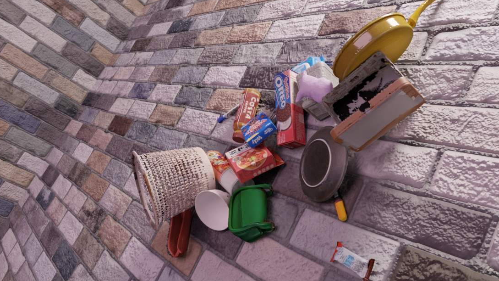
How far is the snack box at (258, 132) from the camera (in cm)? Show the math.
Edges: (243, 137), (274, 112)
Real size parallel to the image plane: about 10.9 cm
Apparent size = sqrt((274 - 243)^2 + (137 - 112)^2) = 40 px
Focal length: about 420 px
Depth = focal length * real size / apparent size = 420 * 10.9 / 40 = 114.5 cm
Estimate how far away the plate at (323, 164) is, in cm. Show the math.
Edges: (332, 126), (310, 200)
Real size parallel to the image plane: about 17.6 cm
Apparent size = sqrt((332 - 310)^2 + (200 - 126)^2) = 77 px
Depth = focal length * real size / apparent size = 420 * 17.6 / 77 = 96.0 cm
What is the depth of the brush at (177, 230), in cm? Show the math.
Edges: (182, 212), (176, 257)
Real size parallel to the image plane: about 13.2 cm
Apparent size = sqrt((182 - 176)^2 + (257 - 212)^2) = 45 px
Depth = focal length * real size / apparent size = 420 * 13.2 / 45 = 123.2 cm
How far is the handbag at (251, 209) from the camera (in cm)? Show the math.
Edges: (251, 185), (251, 242)
Real size parallel to the image plane: about 14.2 cm
Apparent size = 242 - 185 = 57 px
Depth = focal length * real size / apparent size = 420 * 14.2 / 57 = 104.6 cm
